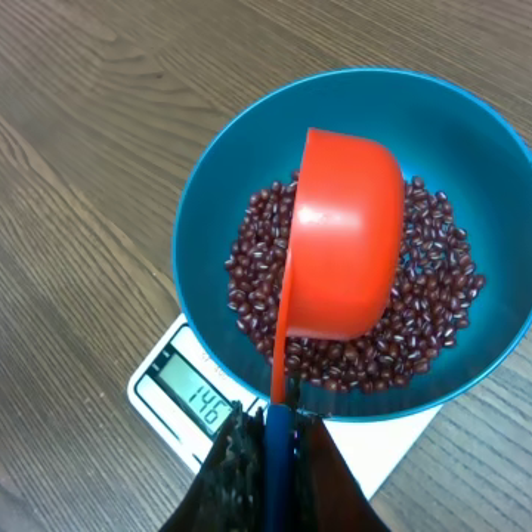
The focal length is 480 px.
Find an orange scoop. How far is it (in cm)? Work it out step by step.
Pixel: (346, 238)
Opposite edges: (287, 264), (392, 281)
Size in the image = √((392 - 287)² + (281 - 264)²) = 106 px
Actual size ≈ 2.9 cm
Depth = focal length × actual size / size in the image = 480 × 2.9 / 106 = 13.1 cm
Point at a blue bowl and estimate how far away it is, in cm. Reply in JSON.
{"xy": [515, 194], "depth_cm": 21.8}
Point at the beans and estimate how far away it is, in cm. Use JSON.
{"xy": [435, 318], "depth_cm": 24.5}
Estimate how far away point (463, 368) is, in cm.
21.2
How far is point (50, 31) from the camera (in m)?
0.45
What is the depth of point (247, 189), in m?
0.28
